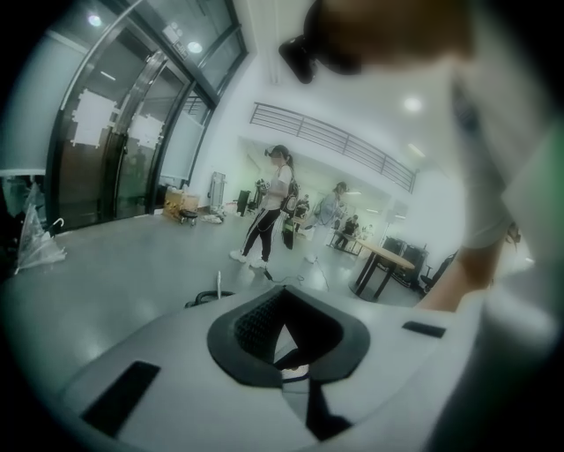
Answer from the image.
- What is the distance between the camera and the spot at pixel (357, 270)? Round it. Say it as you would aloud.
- Two hundred ninety centimetres.
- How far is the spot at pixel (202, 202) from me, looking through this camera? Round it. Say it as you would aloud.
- Three hundred eighteen centimetres.
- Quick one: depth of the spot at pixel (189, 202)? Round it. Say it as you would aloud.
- Two hundred thirty centimetres.
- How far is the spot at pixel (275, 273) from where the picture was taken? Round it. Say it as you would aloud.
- One hundred seventy-seven centimetres.
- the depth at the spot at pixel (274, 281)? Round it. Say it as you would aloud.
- One hundred fifty-six centimetres.
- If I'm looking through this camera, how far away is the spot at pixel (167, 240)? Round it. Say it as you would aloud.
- One hundred forty-five centimetres.
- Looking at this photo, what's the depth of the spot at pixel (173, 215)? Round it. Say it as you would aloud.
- Two hundred twelve centimetres.
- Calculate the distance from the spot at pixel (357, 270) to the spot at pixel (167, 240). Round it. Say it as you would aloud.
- Three hundred seventy-eight centimetres.
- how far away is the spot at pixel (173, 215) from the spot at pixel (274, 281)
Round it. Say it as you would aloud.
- Two hundred twenty-four centimetres.
